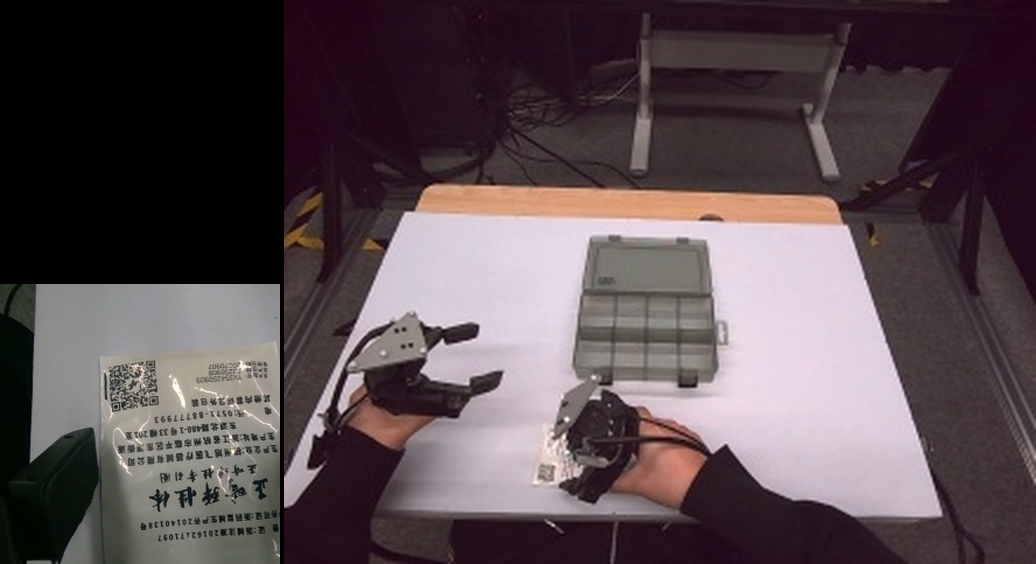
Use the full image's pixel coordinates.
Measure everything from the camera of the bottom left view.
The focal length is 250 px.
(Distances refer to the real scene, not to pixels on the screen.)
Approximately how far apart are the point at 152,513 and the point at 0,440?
4.21 inches

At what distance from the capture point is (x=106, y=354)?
0.12m

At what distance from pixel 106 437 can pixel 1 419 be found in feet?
0.30

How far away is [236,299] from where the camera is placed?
11.7cm

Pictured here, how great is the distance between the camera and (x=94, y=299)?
12.6 centimetres

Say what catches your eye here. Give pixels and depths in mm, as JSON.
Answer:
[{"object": "packet", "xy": [192, 464], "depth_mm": 97}]

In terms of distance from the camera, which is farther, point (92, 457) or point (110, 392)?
point (110, 392)

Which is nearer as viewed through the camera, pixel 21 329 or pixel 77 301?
pixel 77 301

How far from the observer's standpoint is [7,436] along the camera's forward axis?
0.16m

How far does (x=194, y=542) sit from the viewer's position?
0.09m

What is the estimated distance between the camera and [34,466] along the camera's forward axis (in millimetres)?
68

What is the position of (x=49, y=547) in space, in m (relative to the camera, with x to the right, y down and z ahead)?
(-0.021, 0.029, 0.064)

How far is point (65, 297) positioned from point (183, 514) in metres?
0.11

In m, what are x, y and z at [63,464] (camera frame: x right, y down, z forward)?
(-0.020, 0.011, 0.070)

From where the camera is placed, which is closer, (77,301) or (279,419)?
(279,419)

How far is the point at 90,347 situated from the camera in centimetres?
12.0

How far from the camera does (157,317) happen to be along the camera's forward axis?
119 mm

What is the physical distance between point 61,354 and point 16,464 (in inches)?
2.78
